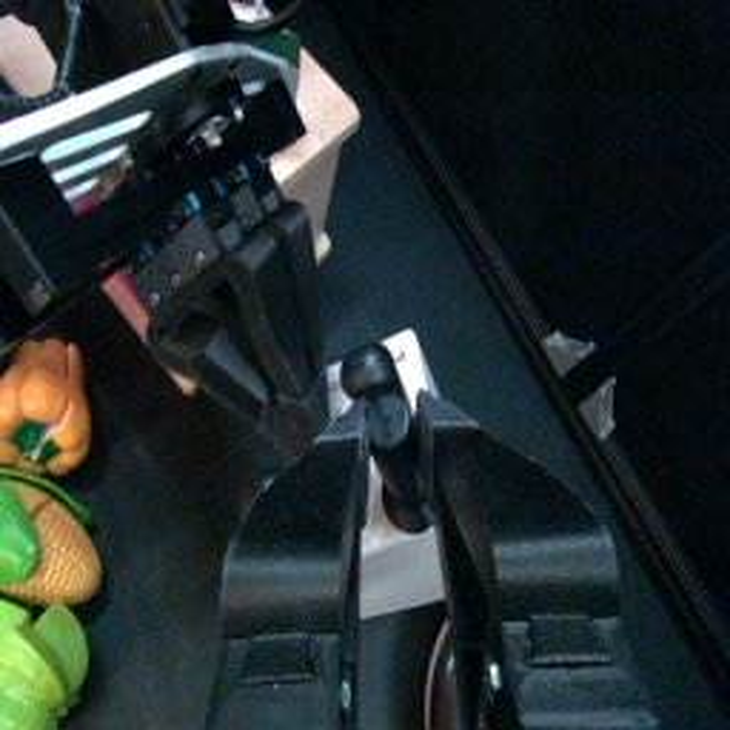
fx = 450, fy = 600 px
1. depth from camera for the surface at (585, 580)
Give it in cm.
Estimated at 7.1 centimeters.
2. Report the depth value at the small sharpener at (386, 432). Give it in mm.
121 millimeters or so.
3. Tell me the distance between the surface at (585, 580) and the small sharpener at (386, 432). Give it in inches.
About 2.3 inches apart.
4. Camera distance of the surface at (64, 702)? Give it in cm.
Somewhere near 20.4 centimeters.
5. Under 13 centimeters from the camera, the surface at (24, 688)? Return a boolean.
false
